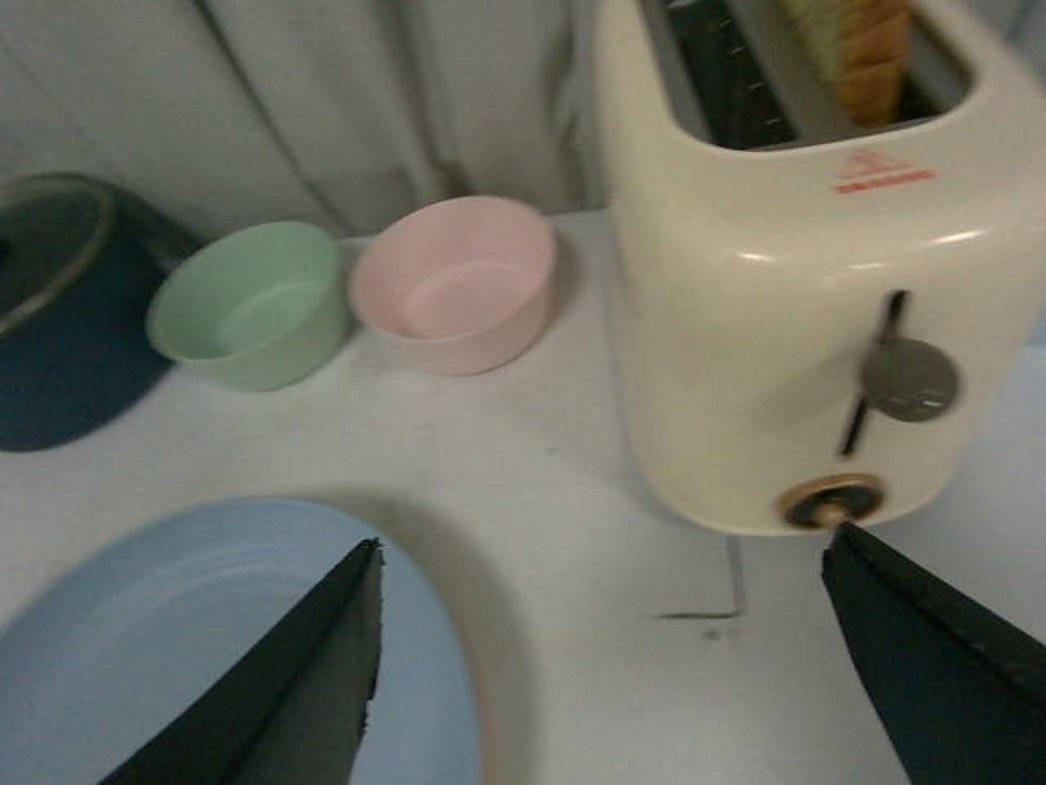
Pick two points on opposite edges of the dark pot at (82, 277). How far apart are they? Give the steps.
Real size ~ 15.5 cm
Edges: (84, 179), (84, 434)
Size in pixels = 434 - 179 = 255 px
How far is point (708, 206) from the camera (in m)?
0.169
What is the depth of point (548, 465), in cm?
31.5
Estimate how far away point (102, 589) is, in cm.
30.2
